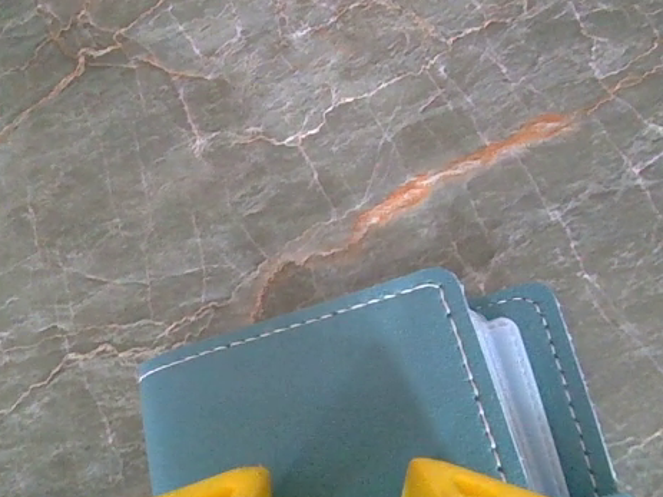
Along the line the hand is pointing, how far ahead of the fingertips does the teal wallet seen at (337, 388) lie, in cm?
1 centimetre.
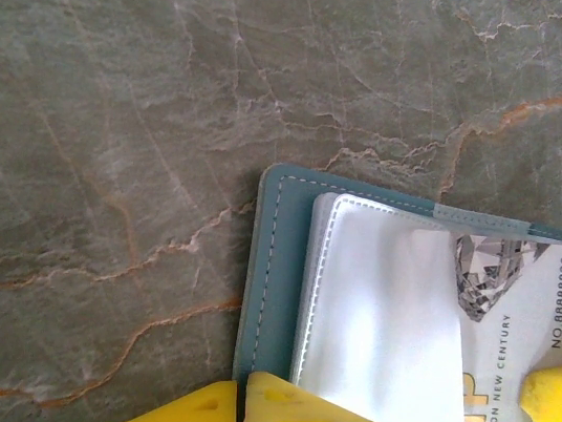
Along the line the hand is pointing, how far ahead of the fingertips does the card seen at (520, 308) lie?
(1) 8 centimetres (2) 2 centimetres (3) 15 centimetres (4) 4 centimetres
(2)
